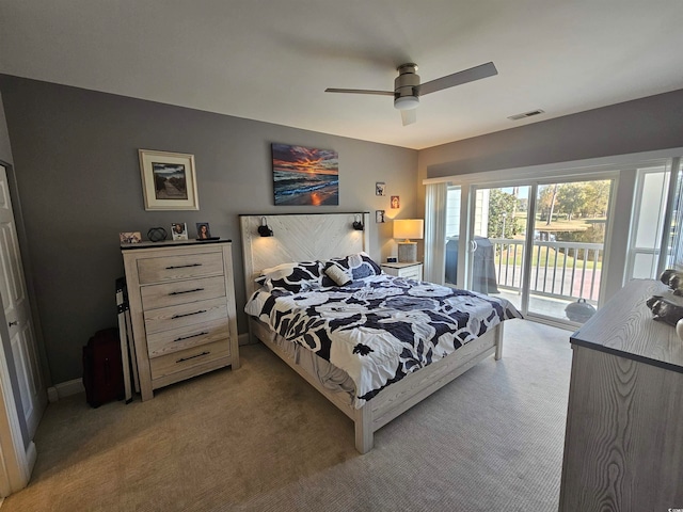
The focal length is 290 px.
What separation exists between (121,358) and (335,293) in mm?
1910

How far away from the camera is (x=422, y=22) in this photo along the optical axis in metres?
1.64

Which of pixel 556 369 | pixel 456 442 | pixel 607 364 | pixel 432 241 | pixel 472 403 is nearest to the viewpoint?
pixel 607 364

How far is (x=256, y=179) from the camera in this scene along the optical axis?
3314 mm

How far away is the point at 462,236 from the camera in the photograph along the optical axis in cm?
450

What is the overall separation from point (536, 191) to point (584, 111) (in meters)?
0.95

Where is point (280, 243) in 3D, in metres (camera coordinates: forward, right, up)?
(3.50, -0.75, 0.15)

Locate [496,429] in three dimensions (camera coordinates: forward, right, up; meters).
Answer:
(1.97, 1.07, -1.20)

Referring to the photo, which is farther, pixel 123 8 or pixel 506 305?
pixel 506 305

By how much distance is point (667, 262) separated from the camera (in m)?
2.75

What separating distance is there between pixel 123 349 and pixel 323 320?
1.63m

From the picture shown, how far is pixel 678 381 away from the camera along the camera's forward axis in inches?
34.4

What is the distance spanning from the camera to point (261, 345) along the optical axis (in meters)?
3.31

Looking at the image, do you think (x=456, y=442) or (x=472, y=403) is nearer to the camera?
(x=456, y=442)

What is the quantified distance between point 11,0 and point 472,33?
243cm

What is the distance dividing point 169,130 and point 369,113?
79.4 inches

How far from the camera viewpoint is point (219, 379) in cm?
266

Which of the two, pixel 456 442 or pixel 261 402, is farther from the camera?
pixel 261 402

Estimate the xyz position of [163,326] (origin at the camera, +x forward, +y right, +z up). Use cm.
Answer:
(239, -149, -59)

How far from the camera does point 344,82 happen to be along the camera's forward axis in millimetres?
2359

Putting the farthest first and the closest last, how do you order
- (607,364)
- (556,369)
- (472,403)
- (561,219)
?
1. (561,219)
2. (556,369)
3. (472,403)
4. (607,364)

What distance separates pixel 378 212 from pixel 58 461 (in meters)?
4.13

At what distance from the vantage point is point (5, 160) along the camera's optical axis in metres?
2.02
